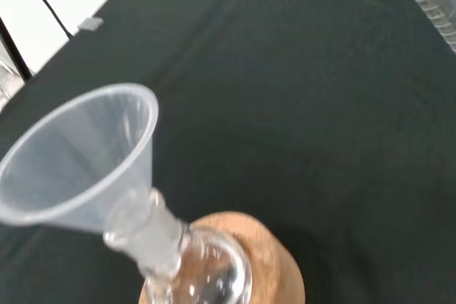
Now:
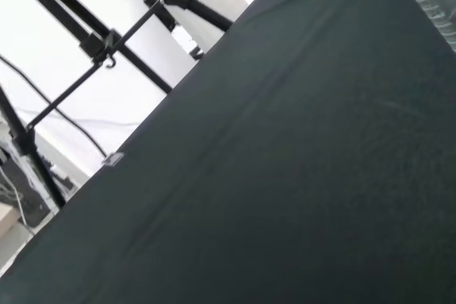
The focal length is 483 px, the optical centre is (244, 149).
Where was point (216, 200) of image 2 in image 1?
[221, 66]
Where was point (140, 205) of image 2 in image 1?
[140, 67]
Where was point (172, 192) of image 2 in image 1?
[173, 57]
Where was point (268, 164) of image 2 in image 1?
[267, 41]
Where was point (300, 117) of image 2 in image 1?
[292, 5]
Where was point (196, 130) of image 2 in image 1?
[185, 5]
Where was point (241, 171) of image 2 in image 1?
[241, 45]
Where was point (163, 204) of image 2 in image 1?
[166, 67]
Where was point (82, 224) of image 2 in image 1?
[75, 79]
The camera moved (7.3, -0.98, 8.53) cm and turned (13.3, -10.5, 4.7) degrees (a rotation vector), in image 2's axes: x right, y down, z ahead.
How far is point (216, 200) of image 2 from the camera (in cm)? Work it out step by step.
In image 1: (221, 66)
Lens distortion: small
Without the rotation = (221, 66) rotated by (-13.3, 10.5, -4.7) degrees = (308, 177)
Parallax in x = 308 - 216 = 92 px
Pixels from centre = 308 - 244 = 64 px
Depth = (focal length × move right - pixels from centre × move ahead) / parallax = (483 × 7.3 - 64 × 8.53) / 92 = (3525.9 - 545.92) / 92 = 2979.98 / 92 = 32.4 cm
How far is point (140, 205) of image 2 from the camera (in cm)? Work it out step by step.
In image 1: (140, 67)
Lens distortion: small
Without the rotation = (140, 67) rotated by (-13.3, 10.5, -4.7) degrees = (229, 186)
Parallax in x = 229 - 140 = 89 px
Pixels from centre = 229 - 244 = -15 px
Depth = (focal length × move right - pixels from centre × move ahead) / parallax = (483 × 7.3 - (-15) × 8.53) / 89 = (3525.9 - (-127.95)) / 89 = 3653.85 / 89 = 41.1 cm
